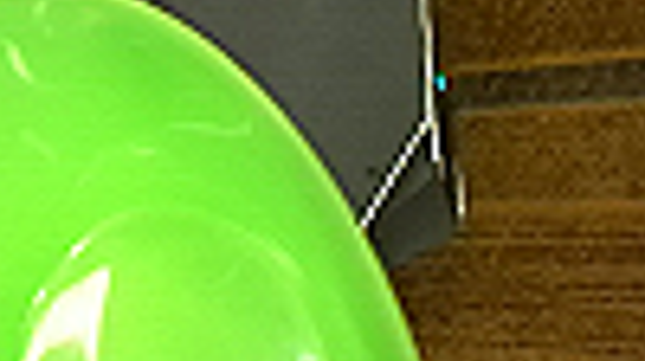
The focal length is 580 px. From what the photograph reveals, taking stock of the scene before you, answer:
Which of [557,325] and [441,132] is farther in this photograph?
[557,325]

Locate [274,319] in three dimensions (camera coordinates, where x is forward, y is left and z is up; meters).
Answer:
(0.168, 0.014, -0.040)

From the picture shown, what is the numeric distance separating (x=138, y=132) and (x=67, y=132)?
2.4 cm

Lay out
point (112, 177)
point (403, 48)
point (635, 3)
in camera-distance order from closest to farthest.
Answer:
point (112, 177) → point (403, 48) → point (635, 3)

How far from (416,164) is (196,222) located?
0.280m

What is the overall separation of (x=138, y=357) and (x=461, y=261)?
1.948 ft

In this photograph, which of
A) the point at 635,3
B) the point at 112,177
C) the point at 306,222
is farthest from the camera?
the point at 635,3

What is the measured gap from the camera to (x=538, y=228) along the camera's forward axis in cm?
70.6

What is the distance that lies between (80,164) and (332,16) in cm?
32.7

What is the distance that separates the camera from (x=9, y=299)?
0.592ft

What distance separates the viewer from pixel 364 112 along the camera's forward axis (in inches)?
17.65

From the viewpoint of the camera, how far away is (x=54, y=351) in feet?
0.585

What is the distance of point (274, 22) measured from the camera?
1.565 ft

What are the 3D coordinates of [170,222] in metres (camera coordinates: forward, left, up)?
(0.180, 0.048, -0.013)

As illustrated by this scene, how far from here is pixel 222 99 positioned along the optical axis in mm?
148

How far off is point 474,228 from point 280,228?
1.951ft

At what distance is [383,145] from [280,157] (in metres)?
0.305

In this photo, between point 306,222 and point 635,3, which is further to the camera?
point 635,3

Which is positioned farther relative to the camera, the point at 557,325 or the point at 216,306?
the point at 557,325

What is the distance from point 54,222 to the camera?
0.594 ft

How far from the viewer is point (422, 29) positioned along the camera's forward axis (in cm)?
45.3

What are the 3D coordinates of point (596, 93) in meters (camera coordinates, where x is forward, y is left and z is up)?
(0.703, -0.316, 0.101)

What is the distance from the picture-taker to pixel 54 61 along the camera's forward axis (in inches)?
6.47
